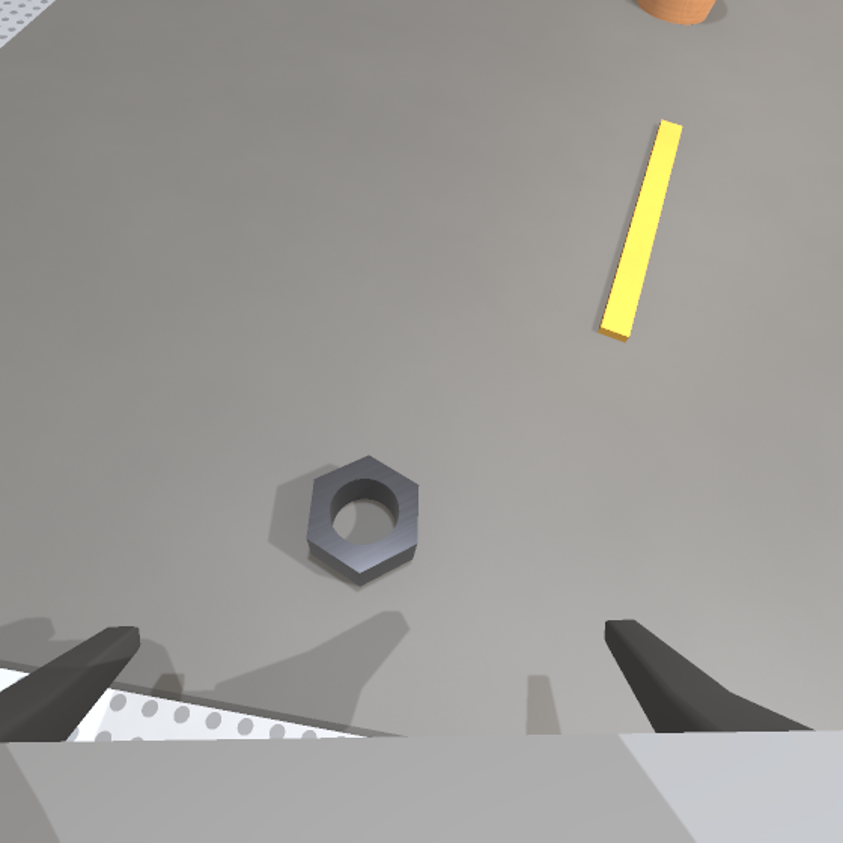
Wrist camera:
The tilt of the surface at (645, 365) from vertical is 90 degrees.
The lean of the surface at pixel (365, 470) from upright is 89 degrees.
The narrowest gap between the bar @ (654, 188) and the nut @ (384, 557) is 4.4in.
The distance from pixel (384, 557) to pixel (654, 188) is 9.4in.
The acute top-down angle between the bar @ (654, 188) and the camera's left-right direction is 68 degrees.
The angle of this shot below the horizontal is 60 degrees.
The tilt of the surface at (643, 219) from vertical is 89 degrees.
